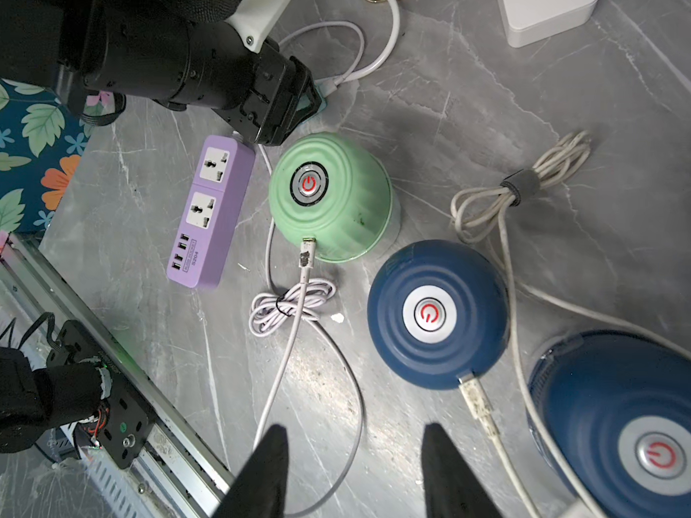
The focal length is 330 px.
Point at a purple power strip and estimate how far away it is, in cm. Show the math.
Position in the image: (210, 219)
Endpoints: (185, 204), (237, 220)
Size in the image = √((237 − 185)² + (220 − 204)²) = 54 px
Real size ≈ 6.0 cm
Depth = focal length × real size / size in the image = 330 × 6.0 / 54 = 36.7 cm
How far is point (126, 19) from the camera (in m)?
0.17
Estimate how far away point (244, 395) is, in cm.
35.5
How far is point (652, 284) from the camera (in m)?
0.24
